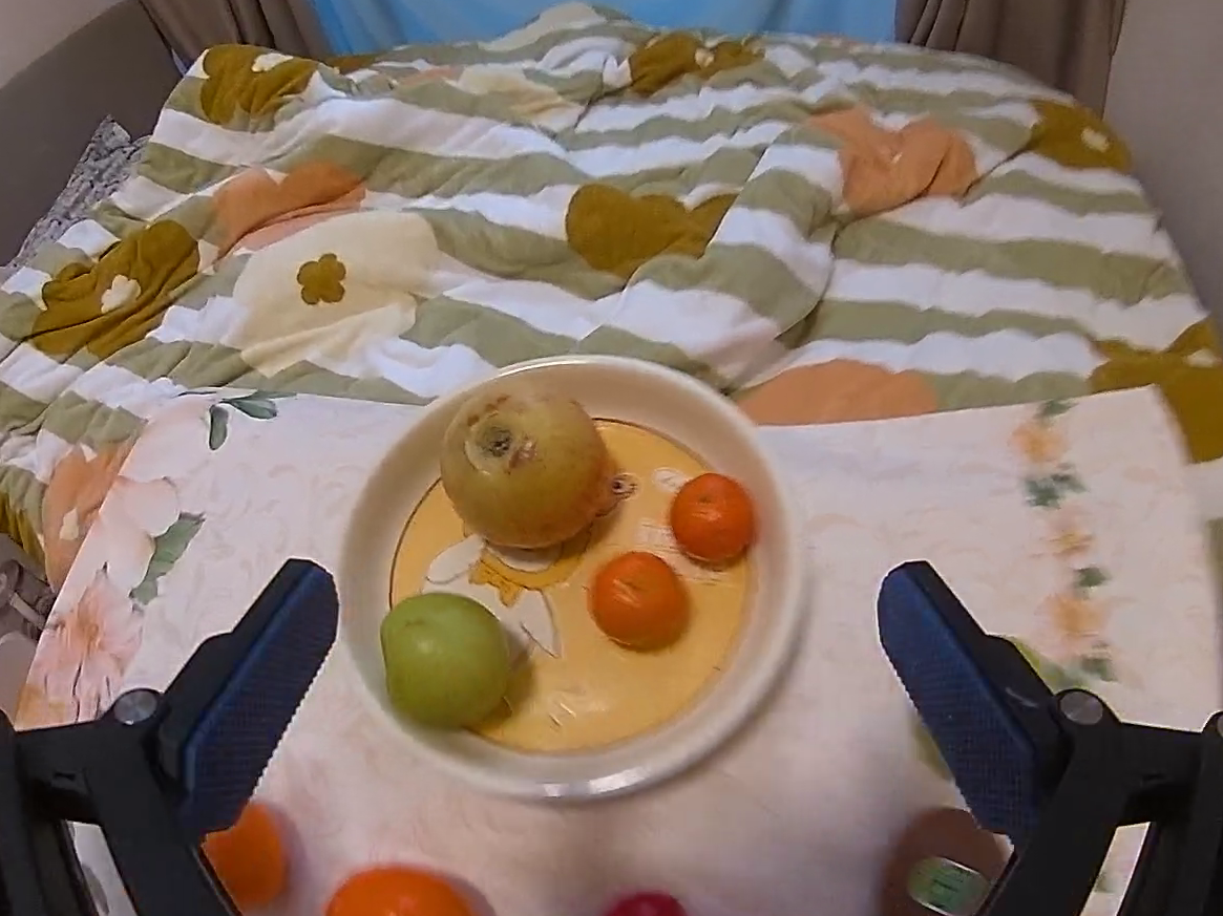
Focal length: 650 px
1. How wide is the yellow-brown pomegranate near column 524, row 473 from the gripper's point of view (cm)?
6.8
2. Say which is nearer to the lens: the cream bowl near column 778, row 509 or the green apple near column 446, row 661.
green apple
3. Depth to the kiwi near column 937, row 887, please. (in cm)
14.3
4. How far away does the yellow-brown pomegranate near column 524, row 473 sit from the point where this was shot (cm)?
24.6
